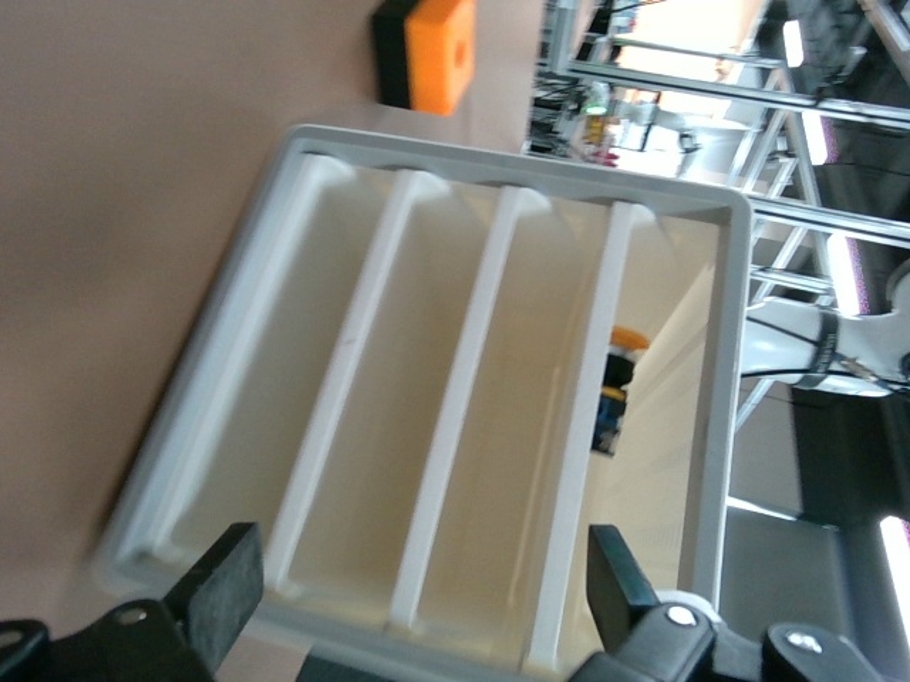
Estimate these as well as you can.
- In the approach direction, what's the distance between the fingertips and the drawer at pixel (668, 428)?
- 206 millimetres
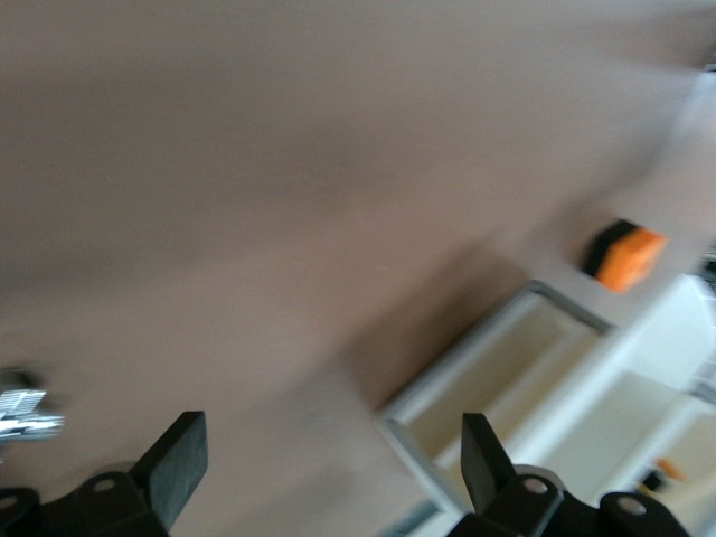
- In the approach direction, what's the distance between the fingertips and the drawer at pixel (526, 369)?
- 378 millimetres
